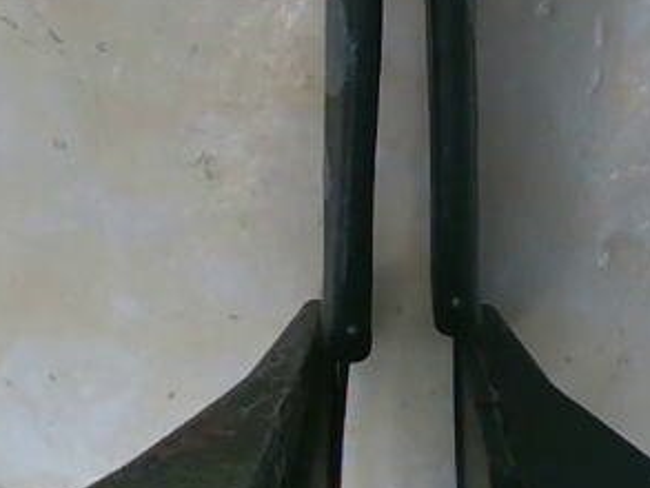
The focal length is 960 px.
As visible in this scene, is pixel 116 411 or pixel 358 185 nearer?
pixel 358 185

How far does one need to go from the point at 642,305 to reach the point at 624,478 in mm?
71

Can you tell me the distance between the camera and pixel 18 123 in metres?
0.150

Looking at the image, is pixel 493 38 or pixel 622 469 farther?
pixel 493 38

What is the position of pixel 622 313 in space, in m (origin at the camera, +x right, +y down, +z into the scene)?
(0.046, 0.011, 0.146)

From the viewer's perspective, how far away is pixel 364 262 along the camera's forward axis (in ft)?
0.488

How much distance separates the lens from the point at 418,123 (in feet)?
0.461

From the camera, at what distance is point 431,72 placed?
13.7cm

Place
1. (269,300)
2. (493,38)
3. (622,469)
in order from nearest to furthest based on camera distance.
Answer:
(622,469)
(493,38)
(269,300)

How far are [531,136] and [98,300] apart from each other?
0.074 meters

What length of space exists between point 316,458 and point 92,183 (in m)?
0.065

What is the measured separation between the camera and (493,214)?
5.65 inches

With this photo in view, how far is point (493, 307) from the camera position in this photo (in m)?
0.149

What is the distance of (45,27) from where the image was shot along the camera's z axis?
14.4cm

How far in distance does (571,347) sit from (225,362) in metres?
0.056

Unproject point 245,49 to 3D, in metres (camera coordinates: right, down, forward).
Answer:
(-0.011, -0.028, 0.140)

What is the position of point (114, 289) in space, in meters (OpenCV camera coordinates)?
(-0.033, 0.007, 0.158)

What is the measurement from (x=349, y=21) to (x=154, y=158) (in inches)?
1.46

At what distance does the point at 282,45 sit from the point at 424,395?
0.199ft

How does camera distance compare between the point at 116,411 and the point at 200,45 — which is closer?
the point at 200,45

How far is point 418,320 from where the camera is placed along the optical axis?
0.152 meters

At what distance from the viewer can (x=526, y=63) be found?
134mm

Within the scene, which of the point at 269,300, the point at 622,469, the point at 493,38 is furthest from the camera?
the point at 269,300
